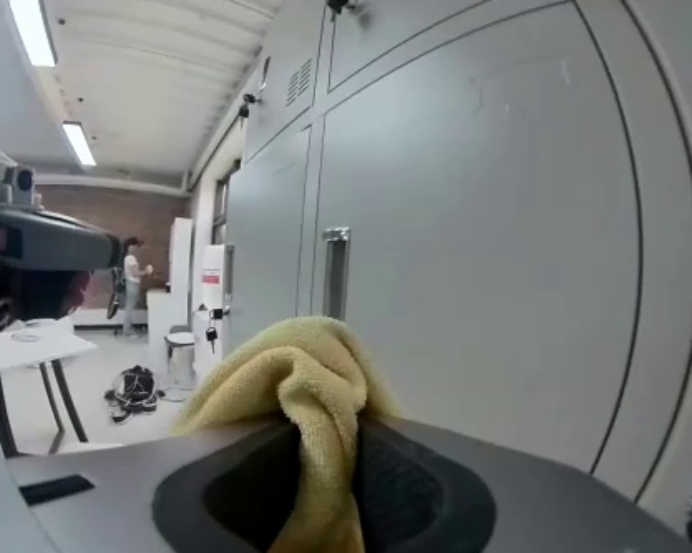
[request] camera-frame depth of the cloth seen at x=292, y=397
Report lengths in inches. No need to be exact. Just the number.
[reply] 3
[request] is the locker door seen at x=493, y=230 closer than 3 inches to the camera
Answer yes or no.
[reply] No
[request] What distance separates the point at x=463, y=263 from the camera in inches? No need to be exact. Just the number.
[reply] 6
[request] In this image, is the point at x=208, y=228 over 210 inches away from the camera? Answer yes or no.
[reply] No
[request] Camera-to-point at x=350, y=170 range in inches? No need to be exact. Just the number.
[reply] 9
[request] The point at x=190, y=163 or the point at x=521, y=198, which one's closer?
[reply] point at x=521, y=198
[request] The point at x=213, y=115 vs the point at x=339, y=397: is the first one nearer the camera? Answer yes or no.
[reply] No
